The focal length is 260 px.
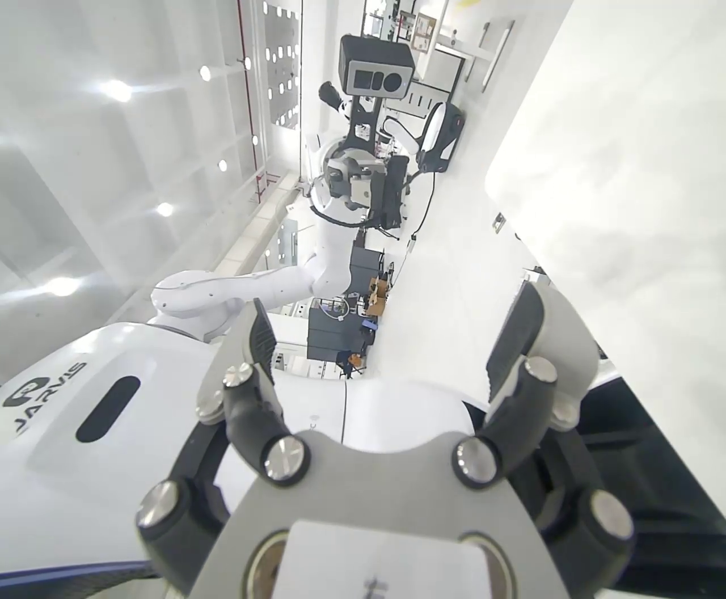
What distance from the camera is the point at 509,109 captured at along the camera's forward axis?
6.195ft

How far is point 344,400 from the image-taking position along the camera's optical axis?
0.360 m

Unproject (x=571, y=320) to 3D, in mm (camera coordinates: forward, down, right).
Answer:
(79, 13, 58)

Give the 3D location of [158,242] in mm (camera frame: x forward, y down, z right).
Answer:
(4959, -741, -4442)

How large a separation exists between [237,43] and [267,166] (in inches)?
109.47

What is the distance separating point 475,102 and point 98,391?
3.171 metres

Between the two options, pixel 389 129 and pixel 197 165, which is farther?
pixel 197 165

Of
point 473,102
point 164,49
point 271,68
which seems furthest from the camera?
point 271,68

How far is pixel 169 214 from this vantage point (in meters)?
5.075

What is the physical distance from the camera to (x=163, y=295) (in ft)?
1.497

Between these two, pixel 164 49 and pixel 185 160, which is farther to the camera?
pixel 185 160

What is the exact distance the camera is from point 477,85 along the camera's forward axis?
8.208ft

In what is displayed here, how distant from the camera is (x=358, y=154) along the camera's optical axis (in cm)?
29.0

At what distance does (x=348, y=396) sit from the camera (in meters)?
0.366

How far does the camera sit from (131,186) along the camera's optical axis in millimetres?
4280

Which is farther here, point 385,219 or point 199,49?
point 199,49

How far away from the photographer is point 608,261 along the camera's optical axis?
0.964ft

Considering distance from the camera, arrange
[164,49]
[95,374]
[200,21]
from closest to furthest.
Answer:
[95,374], [164,49], [200,21]

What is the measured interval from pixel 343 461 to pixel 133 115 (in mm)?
6319

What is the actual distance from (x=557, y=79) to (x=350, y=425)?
644mm

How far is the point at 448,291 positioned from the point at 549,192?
197.4cm

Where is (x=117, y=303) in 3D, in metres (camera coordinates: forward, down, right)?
(4.464, 0.413, -4.724)

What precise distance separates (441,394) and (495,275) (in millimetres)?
1444
